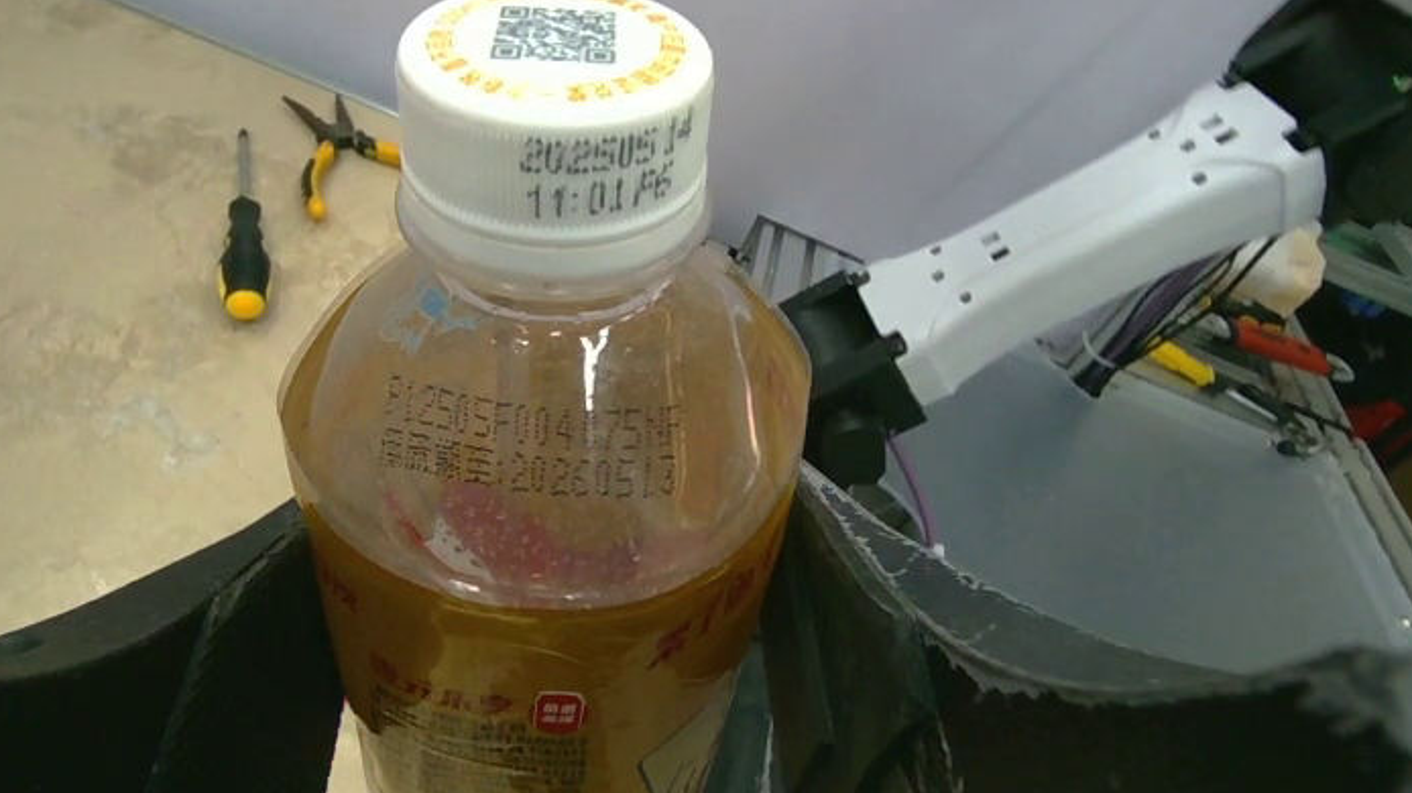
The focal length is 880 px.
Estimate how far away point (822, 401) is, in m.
0.420
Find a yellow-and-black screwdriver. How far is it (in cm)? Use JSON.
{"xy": [241, 275], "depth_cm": 50.5}
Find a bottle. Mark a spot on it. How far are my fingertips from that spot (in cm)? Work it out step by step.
Where the fingertips would meet: pixel (576, 472), depth ≈ 14.8 cm
Bottle: pixel (548, 391), depth ≈ 8.7 cm
Forward = object depth − fingertip depth = 8.7 − 14.8 = -6.1 cm
Right of the fingertips ≈ 0.0 cm
Down from the fingertips ≈ -1.8 cm
Total distance = √(forward² + right² + down²) = √((-6.1)² + 0.0² + (-1.8)²) = 6.4 cm
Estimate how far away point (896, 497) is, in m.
0.565
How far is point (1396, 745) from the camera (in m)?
0.034
